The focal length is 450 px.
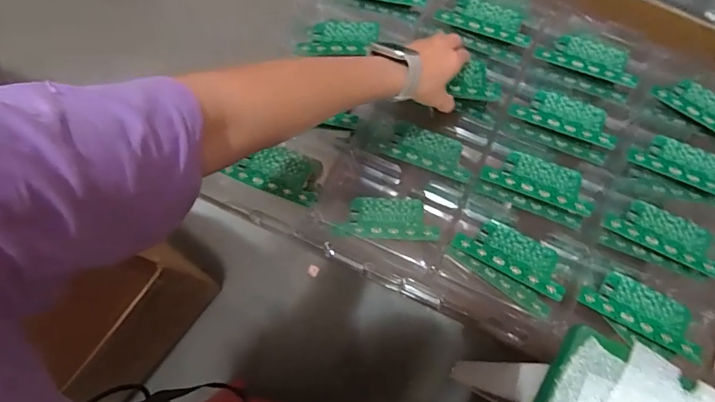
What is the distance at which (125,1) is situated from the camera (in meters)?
1.437

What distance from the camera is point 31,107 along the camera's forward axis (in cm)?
22.5

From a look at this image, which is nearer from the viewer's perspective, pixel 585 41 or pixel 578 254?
pixel 578 254

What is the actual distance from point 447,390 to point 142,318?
0.683 meters

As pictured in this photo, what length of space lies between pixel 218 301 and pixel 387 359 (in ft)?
1.354

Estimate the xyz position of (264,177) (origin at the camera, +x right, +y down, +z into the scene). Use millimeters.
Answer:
(-118, -29, 581)

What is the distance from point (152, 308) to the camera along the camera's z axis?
1007 mm

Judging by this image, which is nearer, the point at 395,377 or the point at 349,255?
the point at 349,255

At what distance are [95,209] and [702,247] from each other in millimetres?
601

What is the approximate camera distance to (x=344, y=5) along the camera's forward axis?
0.677 meters

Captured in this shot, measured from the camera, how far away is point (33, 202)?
206 millimetres

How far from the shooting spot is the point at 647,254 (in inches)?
20.56

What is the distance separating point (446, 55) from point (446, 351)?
673 mm

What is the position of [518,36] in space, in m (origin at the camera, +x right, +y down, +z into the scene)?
(0.225, -0.229, 0.619)

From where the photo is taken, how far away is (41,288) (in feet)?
0.749

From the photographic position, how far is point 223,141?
34.3 centimetres

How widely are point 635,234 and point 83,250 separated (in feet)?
1.808

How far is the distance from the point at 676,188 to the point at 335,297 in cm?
72.6

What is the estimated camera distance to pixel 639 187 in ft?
1.836

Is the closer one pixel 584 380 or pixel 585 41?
pixel 584 380

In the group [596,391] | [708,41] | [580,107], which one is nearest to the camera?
[596,391]

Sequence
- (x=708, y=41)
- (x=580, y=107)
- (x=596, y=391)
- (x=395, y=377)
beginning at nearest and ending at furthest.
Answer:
(x=596, y=391) → (x=580, y=107) → (x=708, y=41) → (x=395, y=377)

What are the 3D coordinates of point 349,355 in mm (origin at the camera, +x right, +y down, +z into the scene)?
(-17, 359, 1020)
